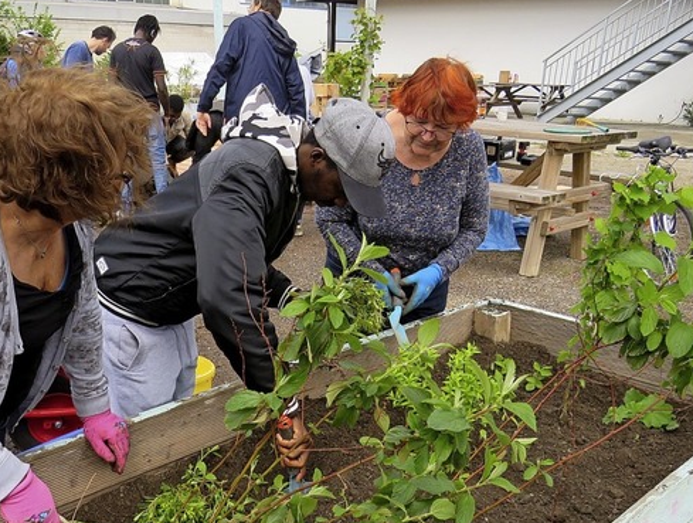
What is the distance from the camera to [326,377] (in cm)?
252

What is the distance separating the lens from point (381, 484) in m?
1.34

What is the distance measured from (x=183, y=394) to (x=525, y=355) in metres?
1.32

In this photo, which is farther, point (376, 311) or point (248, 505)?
point (248, 505)

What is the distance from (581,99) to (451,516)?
45.8 feet

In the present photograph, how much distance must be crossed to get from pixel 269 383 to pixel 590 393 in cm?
149

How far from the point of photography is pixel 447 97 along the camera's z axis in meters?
2.54

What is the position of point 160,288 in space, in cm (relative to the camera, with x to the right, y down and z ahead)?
(-50, 7, 209)

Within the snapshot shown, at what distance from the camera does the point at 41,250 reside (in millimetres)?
1520

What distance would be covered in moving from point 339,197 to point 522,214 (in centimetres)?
431

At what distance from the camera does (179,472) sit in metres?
2.04

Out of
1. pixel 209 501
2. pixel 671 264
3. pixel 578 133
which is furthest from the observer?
pixel 578 133

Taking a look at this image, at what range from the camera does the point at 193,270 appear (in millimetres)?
2031

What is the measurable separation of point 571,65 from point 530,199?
1262 cm

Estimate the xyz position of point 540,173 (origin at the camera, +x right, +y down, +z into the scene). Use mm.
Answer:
(1723, -779, 7026)

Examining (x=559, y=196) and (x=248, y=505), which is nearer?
(x=248, y=505)

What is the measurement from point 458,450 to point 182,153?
21.6 ft

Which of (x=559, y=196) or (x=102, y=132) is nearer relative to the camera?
(x=102, y=132)

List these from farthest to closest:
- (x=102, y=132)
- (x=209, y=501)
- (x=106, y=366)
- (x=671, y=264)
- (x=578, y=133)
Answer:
1. (x=578, y=133)
2. (x=671, y=264)
3. (x=106, y=366)
4. (x=209, y=501)
5. (x=102, y=132)

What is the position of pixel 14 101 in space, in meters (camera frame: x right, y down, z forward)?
(-0.57, -0.27, 1.32)

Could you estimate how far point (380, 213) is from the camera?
2070 millimetres

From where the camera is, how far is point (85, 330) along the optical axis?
1.78 metres

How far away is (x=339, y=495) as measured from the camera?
2.05 metres
